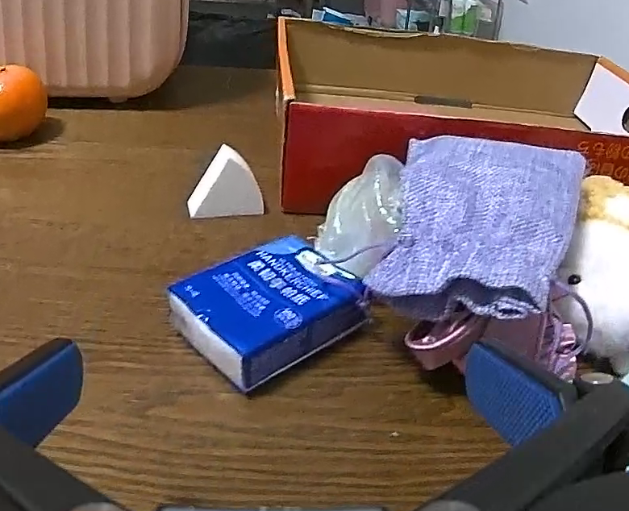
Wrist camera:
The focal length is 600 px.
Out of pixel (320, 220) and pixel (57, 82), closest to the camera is pixel (320, 220).
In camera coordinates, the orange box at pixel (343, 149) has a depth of 34 cm.
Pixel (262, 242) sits 34 cm from the camera.
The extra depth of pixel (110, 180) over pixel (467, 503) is 31 cm.
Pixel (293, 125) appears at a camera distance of 33 cm.
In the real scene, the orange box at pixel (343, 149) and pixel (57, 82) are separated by 27 cm, point to point.
